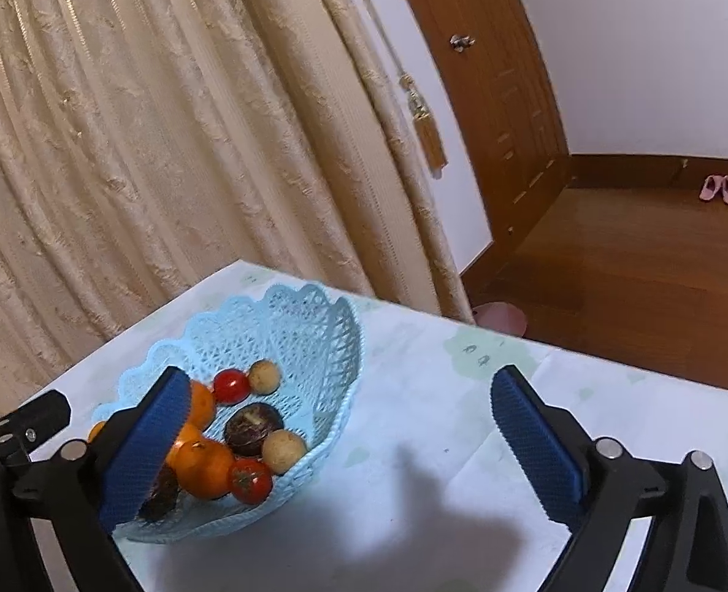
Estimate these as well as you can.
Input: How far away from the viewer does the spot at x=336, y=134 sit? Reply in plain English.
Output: About 31.7 inches.
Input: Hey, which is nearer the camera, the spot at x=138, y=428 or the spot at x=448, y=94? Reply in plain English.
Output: The spot at x=138, y=428, by the look of it.
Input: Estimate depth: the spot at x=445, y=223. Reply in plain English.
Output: Around 51.4 inches.
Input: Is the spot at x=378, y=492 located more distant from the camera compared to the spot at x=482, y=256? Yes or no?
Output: no
